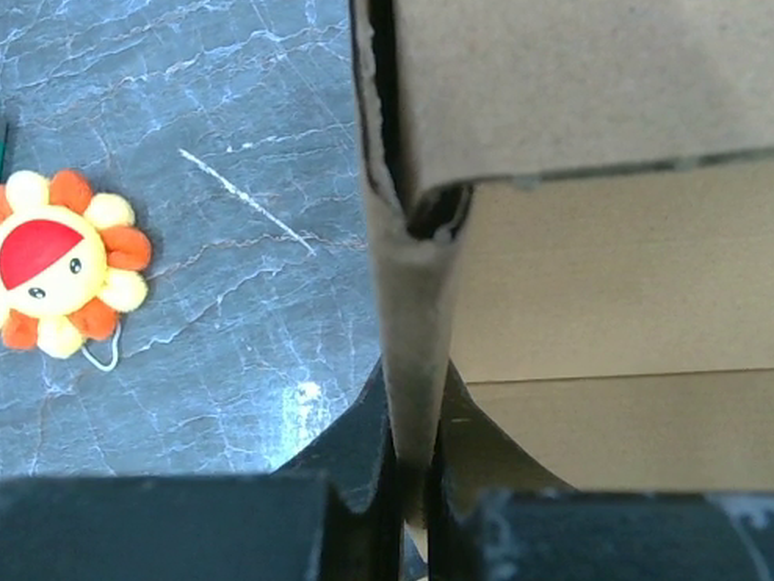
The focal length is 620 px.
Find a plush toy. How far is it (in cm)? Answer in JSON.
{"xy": [52, 254], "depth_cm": 21.1}
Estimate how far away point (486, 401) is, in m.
0.217
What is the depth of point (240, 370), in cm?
22.4
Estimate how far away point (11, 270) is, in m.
0.210
